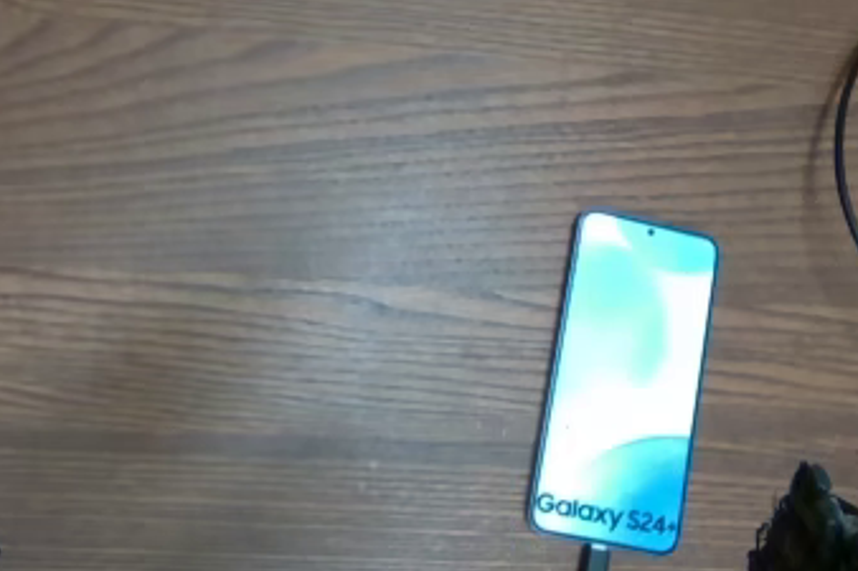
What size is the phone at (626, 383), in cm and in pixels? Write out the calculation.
True size: about 15.6 cm
Edges: (601, 542), (652, 223)
Size in pixels = sqrt((652 - 601)^2 + (542 - 223)^2) = 323 px
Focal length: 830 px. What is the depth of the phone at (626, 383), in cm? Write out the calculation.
Depth = focal length * true size / size in pixels = 830 * 15.6 / 323 = 40.1 cm
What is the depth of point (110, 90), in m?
0.392
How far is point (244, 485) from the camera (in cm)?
37.5
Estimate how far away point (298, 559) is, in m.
0.374
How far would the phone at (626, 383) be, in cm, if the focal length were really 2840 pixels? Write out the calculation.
Depth = focal length * true size / size in pixels = 2840 * 15.6 / 323 = 137.2 cm
